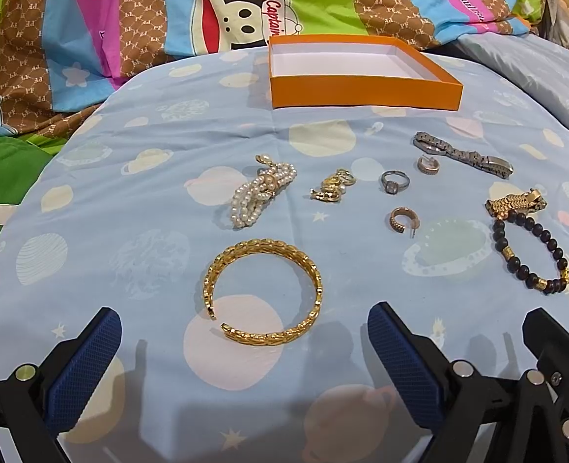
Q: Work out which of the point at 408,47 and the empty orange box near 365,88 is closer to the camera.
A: The empty orange box near 365,88.
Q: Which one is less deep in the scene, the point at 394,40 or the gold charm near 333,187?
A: The gold charm near 333,187.
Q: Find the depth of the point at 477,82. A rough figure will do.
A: 0.35m.
